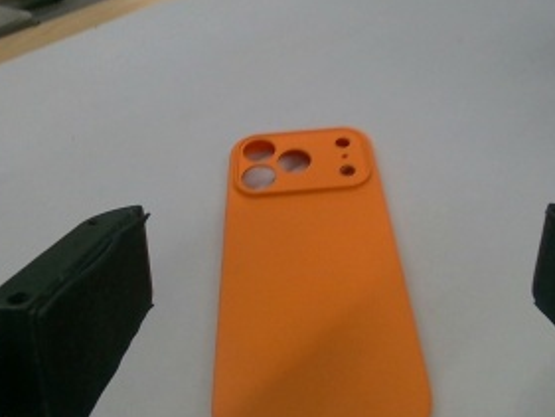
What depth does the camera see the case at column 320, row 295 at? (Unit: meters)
0.175 m
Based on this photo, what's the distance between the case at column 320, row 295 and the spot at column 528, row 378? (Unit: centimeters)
8.3 cm
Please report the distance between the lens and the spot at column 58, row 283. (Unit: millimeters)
66 mm
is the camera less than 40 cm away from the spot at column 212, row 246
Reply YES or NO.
YES
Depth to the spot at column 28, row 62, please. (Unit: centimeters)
33.3 cm
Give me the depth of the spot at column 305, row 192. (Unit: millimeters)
207 mm
